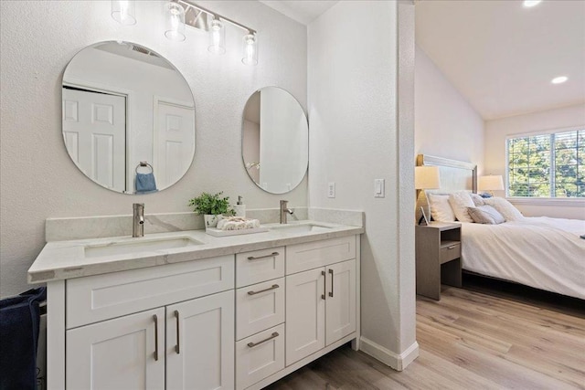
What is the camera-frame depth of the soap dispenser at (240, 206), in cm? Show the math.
Opposite edges: (239, 195), (240, 217)
Real size parallel to the image plane ≈ 15.2 cm
Size in the image = √((240 − 239)² + (217 − 195)²) = 22 px
Focal length ≈ 280 px
Depth = focal length × real size ÷ size in the image = 280 × 15.2 ÷ 22 = 193.5 cm
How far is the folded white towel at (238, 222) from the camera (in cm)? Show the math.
Opposite edges: (217, 223), (260, 223)
Real size parallel to the image plane ≈ 26.1 cm
Size in the image = 260 − 217 = 43 px
Depth = focal length × real size ÷ size in the image = 280 × 26.1 ÷ 43 = 170.0 cm
